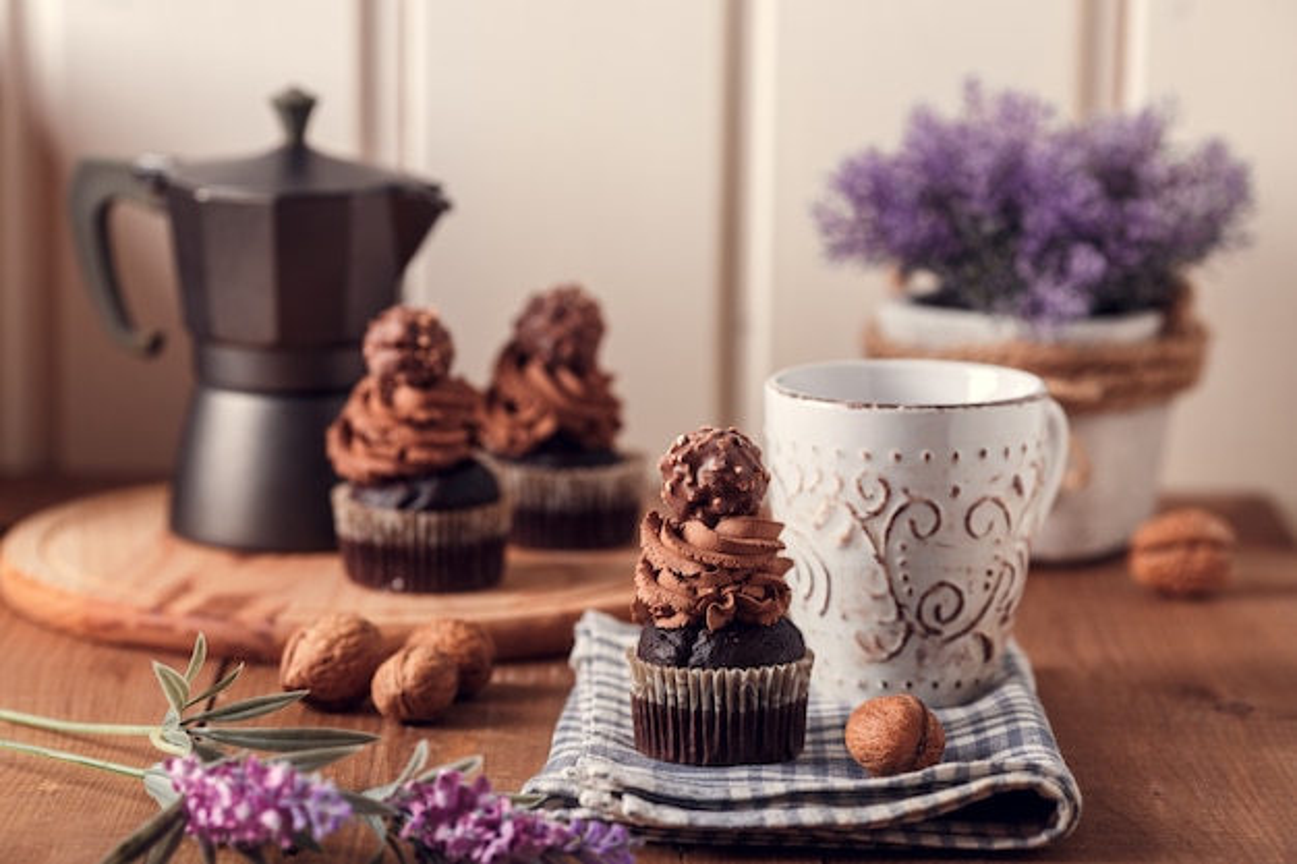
Operator: Do you know how wide the white ceramic mug is? Round it. Say it as you would aloud.
Robot: Eleven centimetres
Operator: Longest visible extent of the chocolate cupcake located at (717, 614)? Round it. Say it as you would aloud.
Robot: Ten centimetres
Operator: I need to know which is nearer the camera, the white ceramic mug or the lavender bouquet located at (1034, 210).
Robot: The white ceramic mug
Operator: How long is the lavender bouquet located at (1034, 210) from one end to the other? Round it. Say it as you would aloud.
Robot: Seventeen centimetres
Operator: I'm wondering whether the chocolate cupcake located at (717, 614) is less wide than 2.1 centimetres. Answer yes or no.
Robot: No
Operator: Which is nearer in depth, the blue checkered napkin or the moka pot located at (262, 318)?
Robot: The blue checkered napkin
Operator: What's the end-to-end length of the moka pot located at (262, 318)? Round it. Say it as you would aloud.
Robot: Eighteen centimetres
